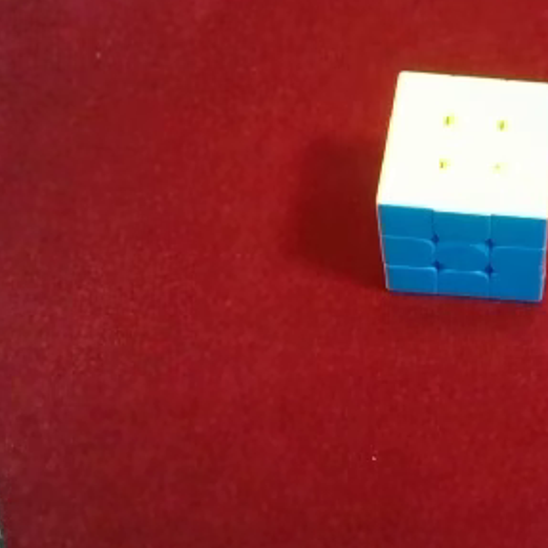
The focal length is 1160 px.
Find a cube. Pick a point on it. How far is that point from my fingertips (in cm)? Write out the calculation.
Where the fingertips would meet: at (480, 496), depth ≈ 12.0 cm
Cube: at (466, 174), depth ≈ 37.4 cm
Forward = object depth − fingertip depth = 37.4 − 12.0 = 25.4 cm
Right of the fingertips ≈ 0.3 cm
Down from the fingertips ≈ -4.4 cm
Total distance = √(forward² + right² + down²) = √(25.4² + 0.3² + (-4.4)²) = 25.8 cm
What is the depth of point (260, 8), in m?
0.49
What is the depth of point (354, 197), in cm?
43.5
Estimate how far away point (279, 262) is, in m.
0.42
